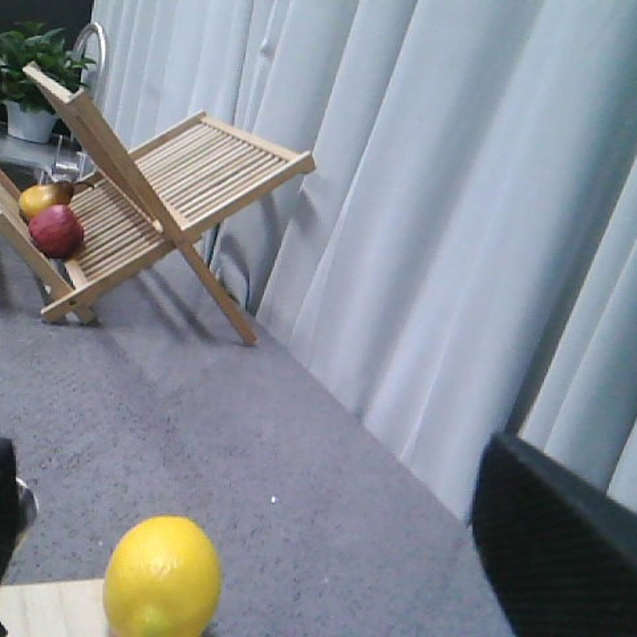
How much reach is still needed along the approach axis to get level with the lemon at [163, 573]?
17.1 centimeters.
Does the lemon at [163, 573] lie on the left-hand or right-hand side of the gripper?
Left.
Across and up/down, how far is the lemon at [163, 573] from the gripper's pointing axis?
Left 4.7 centimeters, then down 18.0 centimeters.
